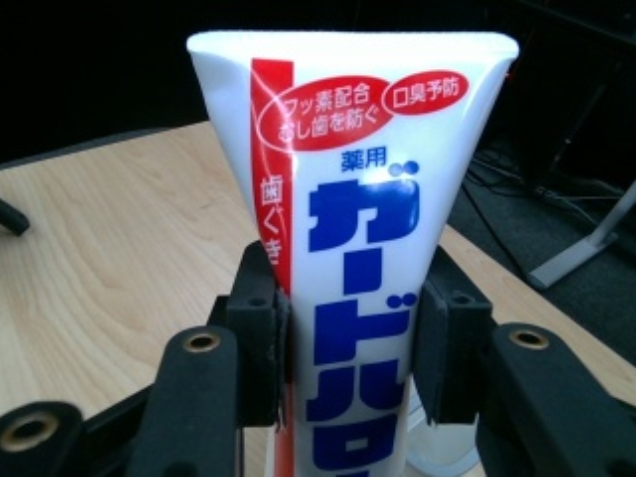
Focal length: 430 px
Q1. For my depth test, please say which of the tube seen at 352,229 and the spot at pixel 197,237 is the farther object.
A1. the spot at pixel 197,237

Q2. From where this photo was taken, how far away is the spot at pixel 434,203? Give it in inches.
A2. 3 in

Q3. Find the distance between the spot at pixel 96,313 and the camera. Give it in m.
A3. 0.35 m

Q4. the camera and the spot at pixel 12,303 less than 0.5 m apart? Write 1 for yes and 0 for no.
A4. 1

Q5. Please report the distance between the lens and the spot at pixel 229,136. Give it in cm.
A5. 7 cm

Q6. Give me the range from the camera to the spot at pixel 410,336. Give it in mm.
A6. 85 mm

